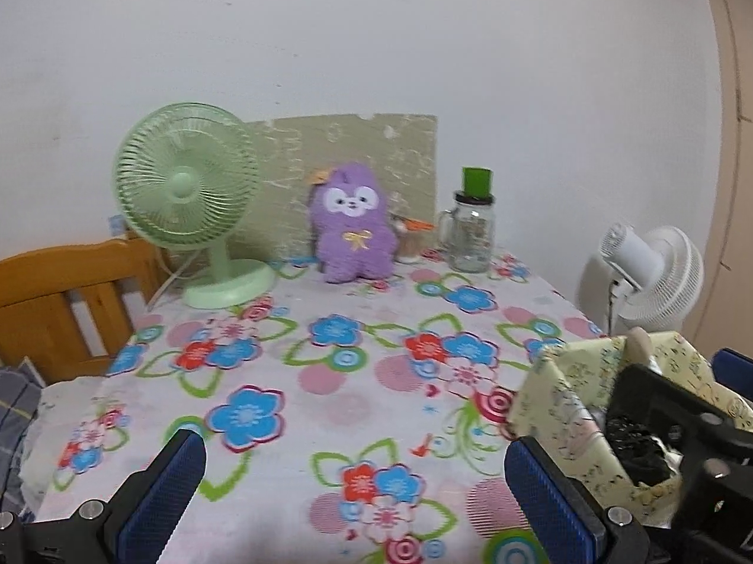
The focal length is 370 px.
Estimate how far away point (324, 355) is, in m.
0.44
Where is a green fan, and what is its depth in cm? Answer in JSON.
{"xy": [186, 176], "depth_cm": 40.5}
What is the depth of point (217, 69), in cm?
51.0
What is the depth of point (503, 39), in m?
0.52
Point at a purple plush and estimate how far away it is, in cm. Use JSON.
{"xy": [356, 242], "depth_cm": 58.7}
